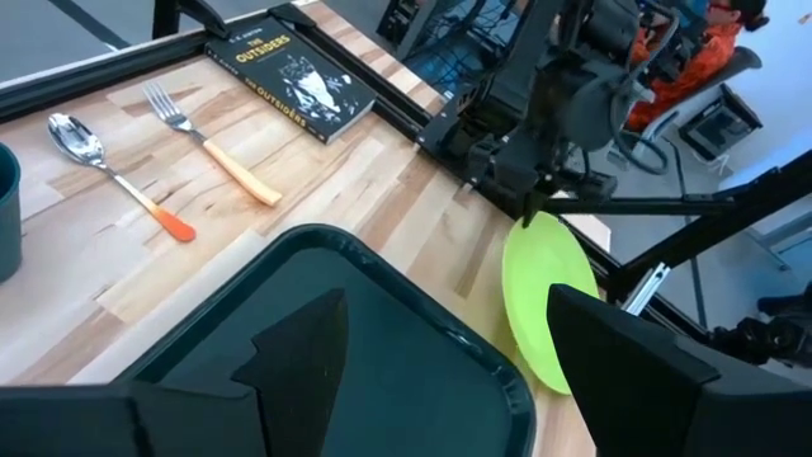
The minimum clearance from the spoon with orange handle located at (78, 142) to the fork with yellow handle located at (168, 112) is 8.0 cm.
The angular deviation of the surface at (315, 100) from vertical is 88 degrees.
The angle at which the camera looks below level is 44 degrees.
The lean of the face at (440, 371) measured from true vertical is 89 degrees.
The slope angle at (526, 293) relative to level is 21 degrees.
